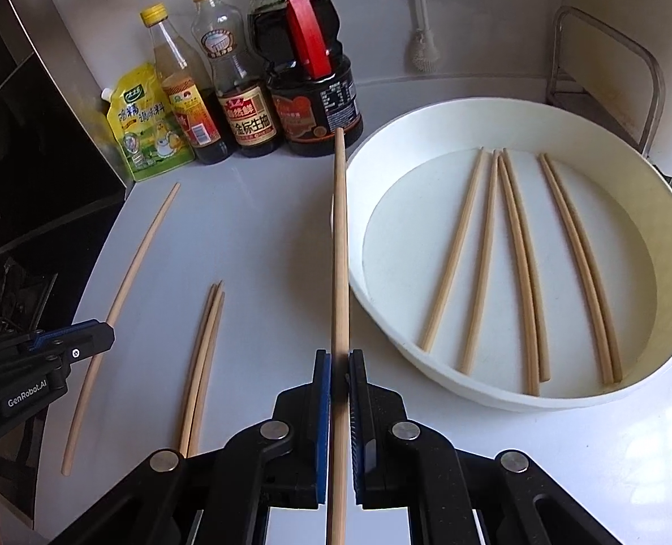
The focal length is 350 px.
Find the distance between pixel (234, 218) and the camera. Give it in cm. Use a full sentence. The camera is separated from pixel (234, 218) by 38.2 centimetres.
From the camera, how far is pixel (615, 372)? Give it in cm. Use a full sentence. The range from the camera to pixel (615, 372) is 17.0 centimetres.
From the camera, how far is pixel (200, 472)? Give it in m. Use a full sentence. Pixel (200, 472) appears at a camera distance of 0.066 metres.
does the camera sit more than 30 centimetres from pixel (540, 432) no
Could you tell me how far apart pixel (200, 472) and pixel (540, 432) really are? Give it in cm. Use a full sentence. The direct distance between pixel (200, 472) and pixel (540, 432) works out to 22.3 centimetres.
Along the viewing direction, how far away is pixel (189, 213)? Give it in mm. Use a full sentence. Pixel (189, 213) is at a depth of 409 millimetres.
